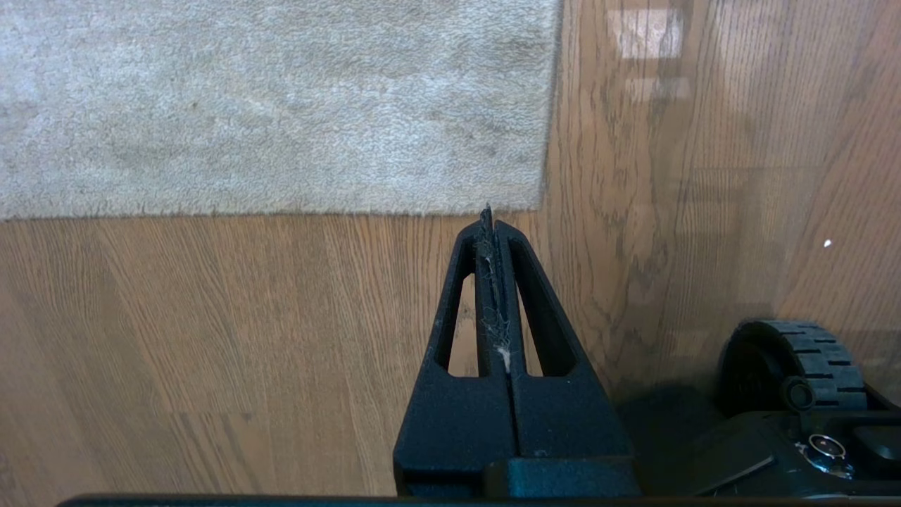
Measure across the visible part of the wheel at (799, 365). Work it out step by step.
True size ~ 13.1 cm
Endpoints: (720, 369), (852, 363)
Size in the image = sqrt((852 - 720)**2 + (369 - 363)**2) = 132 px
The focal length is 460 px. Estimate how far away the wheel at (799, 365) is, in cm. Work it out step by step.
Distance from the camera = focal length * true size / size in the image = 460 * 13.1 / 132 = 45.7 cm
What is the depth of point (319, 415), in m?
0.612
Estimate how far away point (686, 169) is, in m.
0.459
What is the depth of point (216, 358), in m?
0.581
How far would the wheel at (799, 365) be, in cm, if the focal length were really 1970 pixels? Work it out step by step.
Distance from the camera = focal length * true size / size in the image = 1970 * 13.1 / 132 = 195.5 cm
